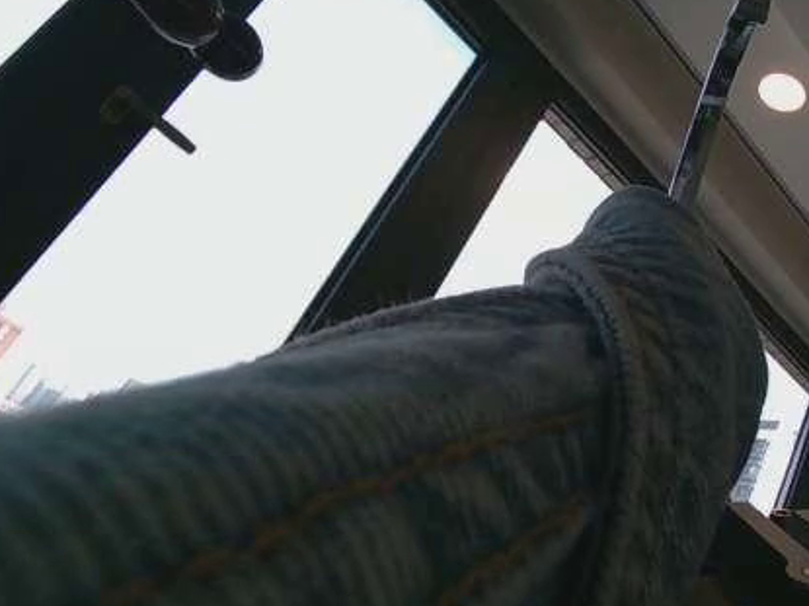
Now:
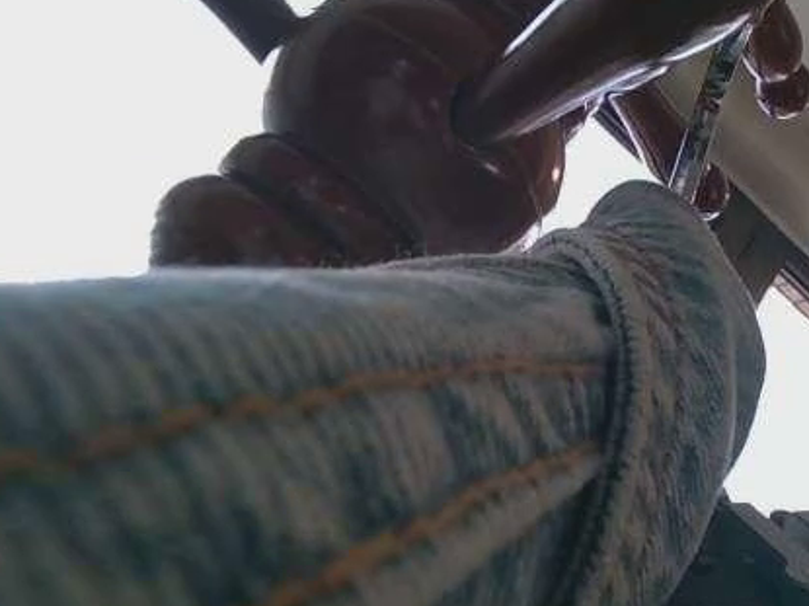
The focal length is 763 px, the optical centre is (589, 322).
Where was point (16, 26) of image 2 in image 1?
out of view
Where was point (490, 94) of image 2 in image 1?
out of view
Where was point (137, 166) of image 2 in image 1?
out of view
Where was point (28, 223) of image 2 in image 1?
out of view
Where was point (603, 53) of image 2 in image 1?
out of view
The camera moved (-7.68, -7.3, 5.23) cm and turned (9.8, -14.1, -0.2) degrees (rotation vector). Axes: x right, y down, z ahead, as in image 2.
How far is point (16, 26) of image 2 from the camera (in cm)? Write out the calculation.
Match in image 1: out of view, so can't triangulate
Estimated depth ≈ 100.8 cm
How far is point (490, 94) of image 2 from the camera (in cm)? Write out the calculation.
Match in image 1: out of view, so can't triangulate
Estimated depth ≈ 18.4 cm
